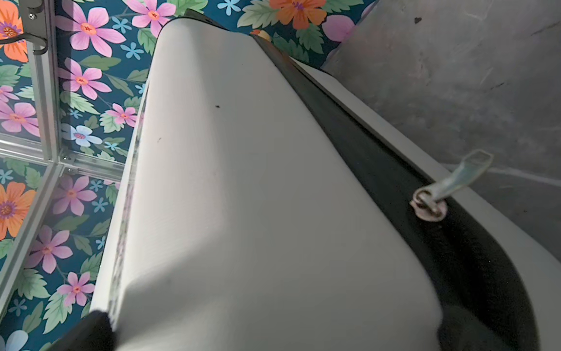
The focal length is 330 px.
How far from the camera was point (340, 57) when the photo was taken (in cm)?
44.3

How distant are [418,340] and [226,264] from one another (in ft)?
0.181

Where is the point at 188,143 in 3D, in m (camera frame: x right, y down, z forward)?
(-0.037, -0.013, 0.133)

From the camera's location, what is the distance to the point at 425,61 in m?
0.300

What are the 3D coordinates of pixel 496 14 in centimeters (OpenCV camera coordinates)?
(16.6, -11.6, 24.3)

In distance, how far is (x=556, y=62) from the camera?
202 mm

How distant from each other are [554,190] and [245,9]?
15.93 inches

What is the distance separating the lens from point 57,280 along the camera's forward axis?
2.426ft

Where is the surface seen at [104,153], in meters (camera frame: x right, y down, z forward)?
(-0.439, -0.055, 0.808)

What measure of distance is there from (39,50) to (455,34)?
0.523m

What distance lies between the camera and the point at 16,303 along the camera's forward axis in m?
0.692

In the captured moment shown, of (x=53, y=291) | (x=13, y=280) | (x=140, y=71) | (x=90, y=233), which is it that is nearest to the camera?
(x=140, y=71)

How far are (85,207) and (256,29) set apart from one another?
24.67 inches

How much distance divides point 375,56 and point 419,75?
81 mm

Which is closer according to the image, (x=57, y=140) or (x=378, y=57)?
(x=378, y=57)

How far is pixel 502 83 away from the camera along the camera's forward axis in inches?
9.08

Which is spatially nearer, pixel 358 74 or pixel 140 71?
pixel 358 74

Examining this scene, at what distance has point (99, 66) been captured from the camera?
0.554 metres

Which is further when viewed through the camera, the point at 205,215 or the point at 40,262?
the point at 40,262

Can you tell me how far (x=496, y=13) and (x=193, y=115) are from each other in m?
0.245

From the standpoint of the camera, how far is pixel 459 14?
0.275 meters

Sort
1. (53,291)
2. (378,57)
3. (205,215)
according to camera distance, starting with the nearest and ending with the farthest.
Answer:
(205,215), (378,57), (53,291)

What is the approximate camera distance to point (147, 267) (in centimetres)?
10.0
